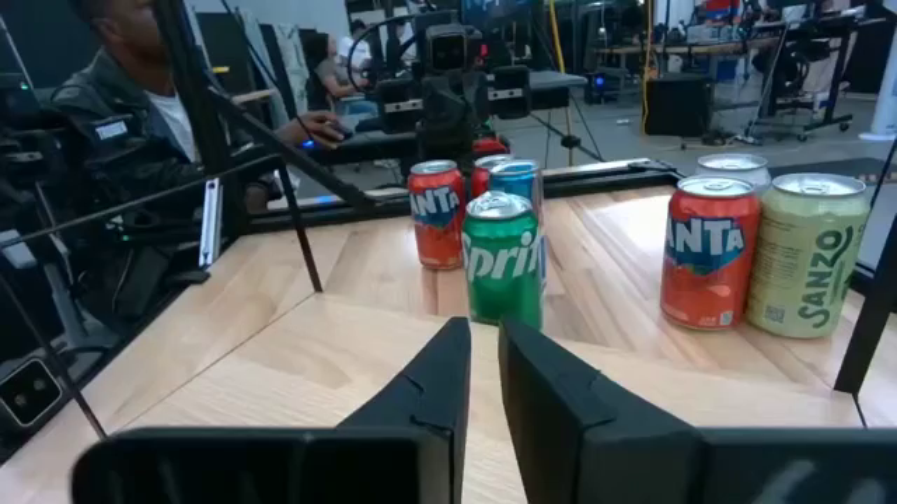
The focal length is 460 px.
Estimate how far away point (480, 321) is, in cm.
37.6
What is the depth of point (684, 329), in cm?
39.1
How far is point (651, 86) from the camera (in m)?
3.95
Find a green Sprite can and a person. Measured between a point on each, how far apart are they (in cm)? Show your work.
Green Sprite can: at (503, 259), depth ≈ 34.4 cm
Person: at (133, 84), depth ≈ 78.5 cm
Gap in the image plane ≈ 65.9 cm
Depth gap = 78.5 - 34.4 = 44.1 cm
Distance = √(gap in the image plane² + depth gap²) = √(65.9² + 44.1²) = 79.3 cm
